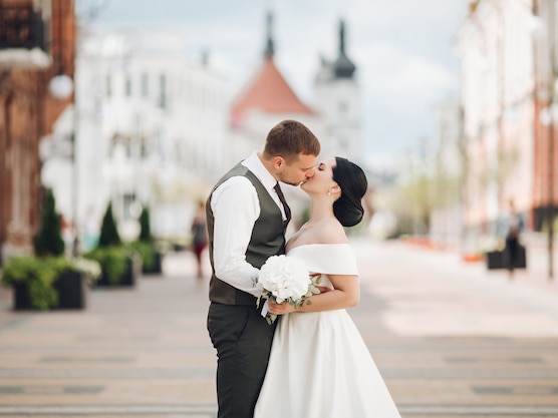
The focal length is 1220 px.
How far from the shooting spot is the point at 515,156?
1754 inches

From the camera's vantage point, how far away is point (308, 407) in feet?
17.8

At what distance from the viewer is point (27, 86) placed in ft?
107

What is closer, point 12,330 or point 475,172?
point 12,330

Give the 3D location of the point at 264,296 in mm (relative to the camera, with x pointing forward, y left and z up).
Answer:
(5191, 62, -372)

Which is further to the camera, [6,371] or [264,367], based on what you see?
[6,371]

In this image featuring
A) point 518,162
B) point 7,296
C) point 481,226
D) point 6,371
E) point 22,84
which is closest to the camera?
point 6,371

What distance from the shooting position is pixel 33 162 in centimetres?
3287

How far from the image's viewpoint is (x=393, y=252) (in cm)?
5837

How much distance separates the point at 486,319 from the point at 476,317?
1.16 feet

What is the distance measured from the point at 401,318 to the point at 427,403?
26.2 ft

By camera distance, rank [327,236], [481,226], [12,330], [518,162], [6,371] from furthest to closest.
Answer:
[481,226] → [518,162] → [12,330] → [6,371] → [327,236]

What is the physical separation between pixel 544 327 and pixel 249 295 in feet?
35.8

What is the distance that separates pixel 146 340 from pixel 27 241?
17224 mm

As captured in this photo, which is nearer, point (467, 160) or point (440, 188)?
point (467, 160)

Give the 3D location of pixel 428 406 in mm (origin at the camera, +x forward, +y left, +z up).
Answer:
(9310, -1137, -1509)

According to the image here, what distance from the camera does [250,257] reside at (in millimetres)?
5433

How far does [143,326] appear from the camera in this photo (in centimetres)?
1637

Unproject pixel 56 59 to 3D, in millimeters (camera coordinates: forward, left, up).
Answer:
(32033, 5856, 3939)

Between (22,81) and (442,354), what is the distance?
21180 mm

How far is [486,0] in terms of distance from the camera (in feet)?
189

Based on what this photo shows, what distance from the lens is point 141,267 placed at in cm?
3212

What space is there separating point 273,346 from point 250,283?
1.25ft
